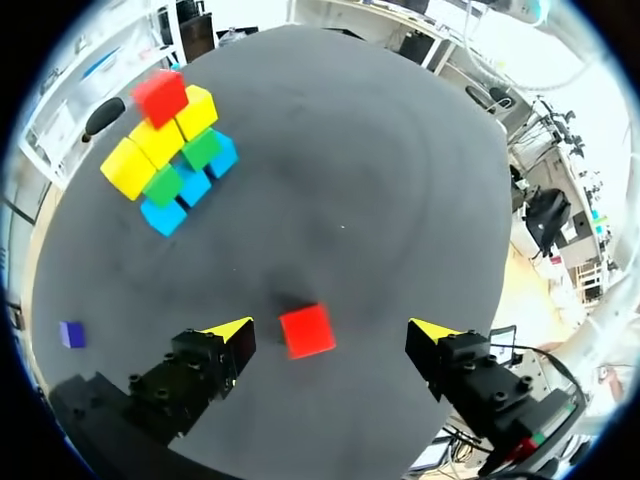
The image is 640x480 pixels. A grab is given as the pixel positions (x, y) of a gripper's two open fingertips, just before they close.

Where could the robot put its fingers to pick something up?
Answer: [[272, 337], [337, 318]]

